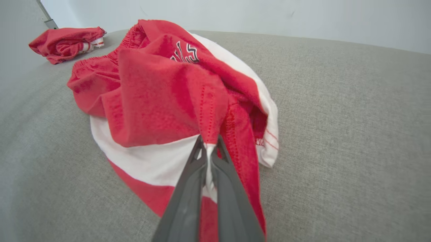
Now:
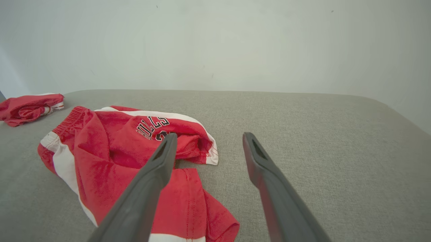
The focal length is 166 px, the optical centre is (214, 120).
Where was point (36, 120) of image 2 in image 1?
[74, 58]
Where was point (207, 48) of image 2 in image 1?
out of view
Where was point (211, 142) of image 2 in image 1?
moved
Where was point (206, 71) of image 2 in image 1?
[282, 9]
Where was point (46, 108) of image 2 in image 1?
[85, 44]
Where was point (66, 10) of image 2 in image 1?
out of view
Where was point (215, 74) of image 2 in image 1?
[295, 14]
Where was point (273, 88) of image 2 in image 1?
[383, 44]
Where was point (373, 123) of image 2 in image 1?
out of view
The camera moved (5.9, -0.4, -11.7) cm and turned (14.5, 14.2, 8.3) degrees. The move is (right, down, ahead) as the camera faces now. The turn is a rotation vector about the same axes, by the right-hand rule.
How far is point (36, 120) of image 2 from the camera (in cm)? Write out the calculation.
Match in image 1: (74, 58)
Lens distortion: too large to triangulate
Depth ≈ 38.8 cm
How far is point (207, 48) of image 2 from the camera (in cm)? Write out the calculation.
Match in image 1: out of view, so can't triangulate
Depth ≈ 61.2 cm
